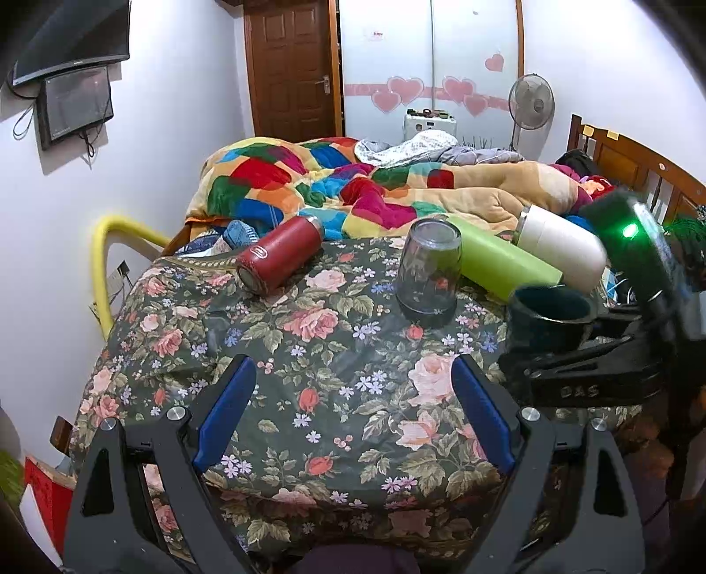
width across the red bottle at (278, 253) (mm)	60
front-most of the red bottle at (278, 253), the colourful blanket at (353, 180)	red bottle
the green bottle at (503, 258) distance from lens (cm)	26.4
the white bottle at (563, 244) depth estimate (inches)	10.3
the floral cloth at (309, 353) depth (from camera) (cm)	25.8
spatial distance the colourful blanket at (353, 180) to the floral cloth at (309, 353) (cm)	58.4
